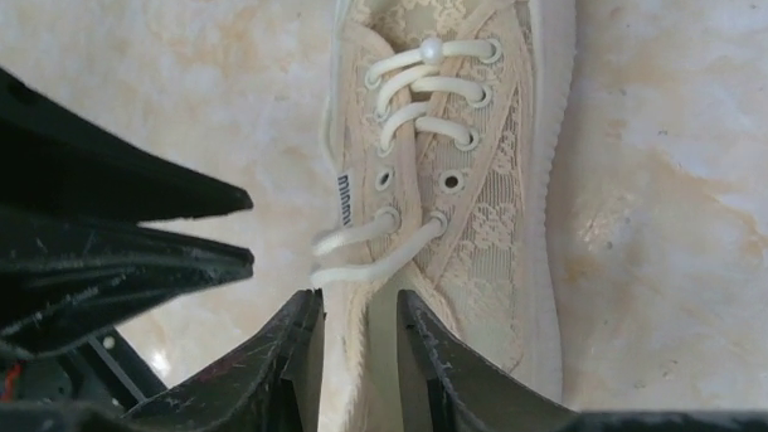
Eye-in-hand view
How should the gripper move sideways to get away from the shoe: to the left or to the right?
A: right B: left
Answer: B: left
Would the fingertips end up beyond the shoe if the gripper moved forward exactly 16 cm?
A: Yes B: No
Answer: A: Yes
